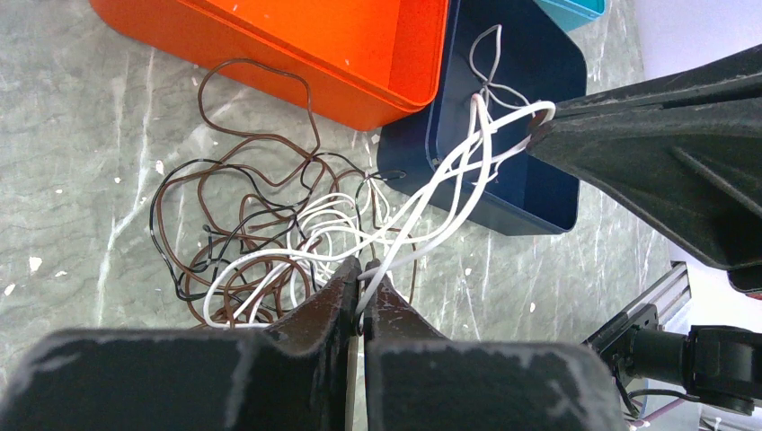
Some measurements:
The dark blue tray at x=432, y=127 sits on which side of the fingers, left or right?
Hmm, right.
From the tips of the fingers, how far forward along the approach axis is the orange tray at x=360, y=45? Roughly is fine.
Close to 19 centimetres.
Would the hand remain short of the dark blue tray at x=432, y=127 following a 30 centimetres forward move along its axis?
No.
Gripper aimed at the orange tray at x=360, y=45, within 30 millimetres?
Yes.
